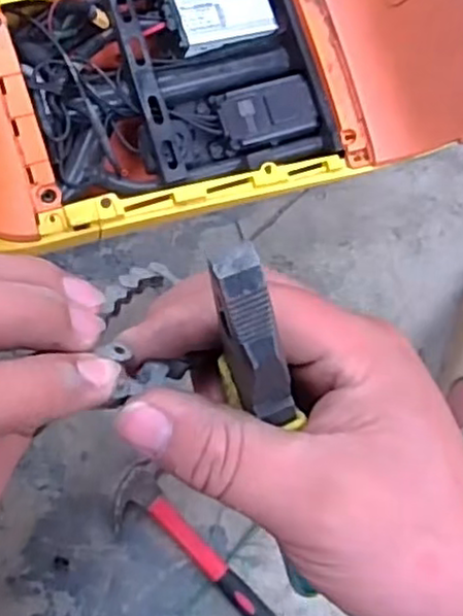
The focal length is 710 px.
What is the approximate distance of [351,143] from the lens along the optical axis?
68.6cm

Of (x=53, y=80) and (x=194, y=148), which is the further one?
(x=194, y=148)

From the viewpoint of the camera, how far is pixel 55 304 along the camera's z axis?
20.1 cm

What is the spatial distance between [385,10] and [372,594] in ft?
1.800

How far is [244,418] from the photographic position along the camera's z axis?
0.210 m

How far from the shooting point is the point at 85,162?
0.653 m

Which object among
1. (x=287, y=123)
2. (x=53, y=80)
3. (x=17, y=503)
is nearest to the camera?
(x=53, y=80)

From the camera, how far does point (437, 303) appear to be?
0.820 metres

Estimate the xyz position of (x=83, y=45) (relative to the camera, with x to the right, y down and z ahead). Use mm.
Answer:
(-143, -253, 642)

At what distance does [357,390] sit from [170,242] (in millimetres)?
598

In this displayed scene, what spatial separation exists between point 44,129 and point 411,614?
20.48 inches

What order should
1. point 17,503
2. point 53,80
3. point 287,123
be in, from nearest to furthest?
point 53,80
point 287,123
point 17,503

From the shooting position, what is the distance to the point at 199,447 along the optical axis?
207mm

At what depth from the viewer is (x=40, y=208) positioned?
1.977 feet

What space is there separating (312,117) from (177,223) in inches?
7.78

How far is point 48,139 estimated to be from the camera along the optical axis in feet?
2.043

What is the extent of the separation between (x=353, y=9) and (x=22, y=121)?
326 mm

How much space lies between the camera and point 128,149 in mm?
696

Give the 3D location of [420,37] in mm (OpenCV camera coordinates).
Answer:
(167, -242, 609)

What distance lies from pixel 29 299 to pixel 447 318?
687mm

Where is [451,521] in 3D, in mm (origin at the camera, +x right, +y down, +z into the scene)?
(60, 57, 211)
